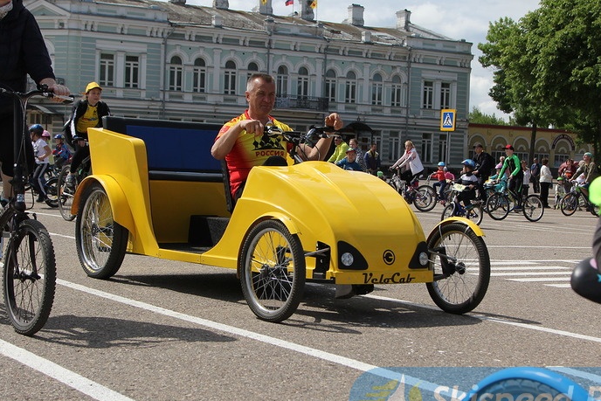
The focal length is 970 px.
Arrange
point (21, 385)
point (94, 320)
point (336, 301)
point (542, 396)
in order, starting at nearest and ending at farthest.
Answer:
point (542, 396)
point (21, 385)
point (94, 320)
point (336, 301)

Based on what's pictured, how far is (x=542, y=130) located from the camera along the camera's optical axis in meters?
78.1

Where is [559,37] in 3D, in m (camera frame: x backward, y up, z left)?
(-34.89, 5.85, -9.28)

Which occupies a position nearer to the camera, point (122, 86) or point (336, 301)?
point (336, 301)

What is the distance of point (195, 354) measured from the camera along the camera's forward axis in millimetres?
5109

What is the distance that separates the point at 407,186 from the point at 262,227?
19381 millimetres

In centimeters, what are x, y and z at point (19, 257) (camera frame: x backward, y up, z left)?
(-558, -33, 162)

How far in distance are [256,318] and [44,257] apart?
1610 millimetres

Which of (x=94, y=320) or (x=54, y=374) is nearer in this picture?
(x=54, y=374)

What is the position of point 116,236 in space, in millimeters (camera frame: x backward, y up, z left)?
(-7800, -288, 1478)

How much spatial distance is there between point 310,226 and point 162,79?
60.4 meters

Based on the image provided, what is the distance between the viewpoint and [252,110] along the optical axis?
779 centimetres

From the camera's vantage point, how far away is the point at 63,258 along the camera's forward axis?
31.6 ft

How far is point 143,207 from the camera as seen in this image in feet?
25.0

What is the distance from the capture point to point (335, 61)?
71.6m

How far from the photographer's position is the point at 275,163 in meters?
7.07

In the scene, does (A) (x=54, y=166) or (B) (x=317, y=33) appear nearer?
(A) (x=54, y=166)

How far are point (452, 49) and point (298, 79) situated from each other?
1307 cm

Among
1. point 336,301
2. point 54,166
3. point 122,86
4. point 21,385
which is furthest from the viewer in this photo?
point 122,86

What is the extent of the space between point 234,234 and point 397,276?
1.27 m

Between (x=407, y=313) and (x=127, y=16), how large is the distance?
197 ft

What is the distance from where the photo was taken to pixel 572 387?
249cm

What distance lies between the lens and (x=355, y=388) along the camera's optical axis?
443 cm
